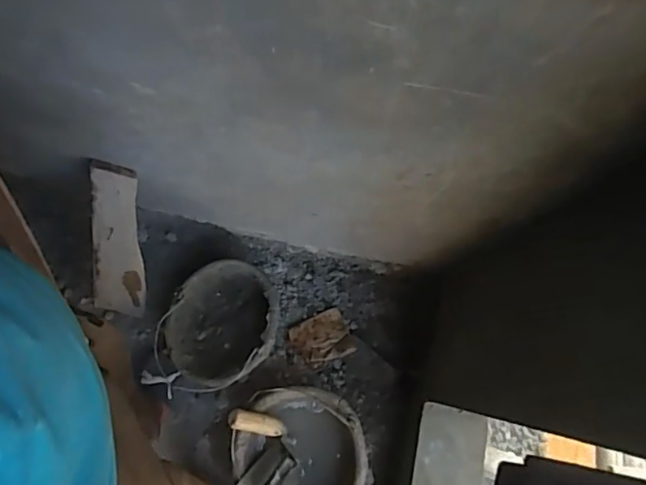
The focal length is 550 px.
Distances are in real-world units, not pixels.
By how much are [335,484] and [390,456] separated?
0.453 feet

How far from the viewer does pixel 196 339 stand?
1.202m

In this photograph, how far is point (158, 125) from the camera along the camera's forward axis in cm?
63.3

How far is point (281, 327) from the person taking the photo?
51.19 inches

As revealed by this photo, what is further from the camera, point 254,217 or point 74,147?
point 254,217

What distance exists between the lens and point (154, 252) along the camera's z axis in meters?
1.333

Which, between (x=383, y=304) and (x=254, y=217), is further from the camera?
(x=383, y=304)

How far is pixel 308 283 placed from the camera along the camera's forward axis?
1.336 m

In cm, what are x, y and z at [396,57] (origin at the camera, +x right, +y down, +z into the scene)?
(5.4, -13.7, 39.1)

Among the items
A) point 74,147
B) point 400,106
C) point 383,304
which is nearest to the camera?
point 400,106

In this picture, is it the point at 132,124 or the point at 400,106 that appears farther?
the point at 132,124

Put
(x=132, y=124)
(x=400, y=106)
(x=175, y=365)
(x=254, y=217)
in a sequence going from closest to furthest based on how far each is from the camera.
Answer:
(x=400, y=106), (x=132, y=124), (x=254, y=217), (x=175, y=365)

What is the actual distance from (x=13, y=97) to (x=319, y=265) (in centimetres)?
81.6

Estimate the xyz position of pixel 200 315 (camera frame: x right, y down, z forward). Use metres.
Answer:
(-0.265, 0.153, 1.188)

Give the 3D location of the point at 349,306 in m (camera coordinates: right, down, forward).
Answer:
(0.061, 0.147, 1.315)

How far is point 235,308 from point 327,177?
23.38 inches

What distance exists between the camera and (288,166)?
67.7 centimetres

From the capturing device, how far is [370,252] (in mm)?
1105

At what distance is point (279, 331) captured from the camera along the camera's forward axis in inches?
51.18

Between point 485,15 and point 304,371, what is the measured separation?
1048mm

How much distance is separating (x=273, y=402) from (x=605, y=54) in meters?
0.938

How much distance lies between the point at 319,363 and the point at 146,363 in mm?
389

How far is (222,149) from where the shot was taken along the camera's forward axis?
677 millimetres
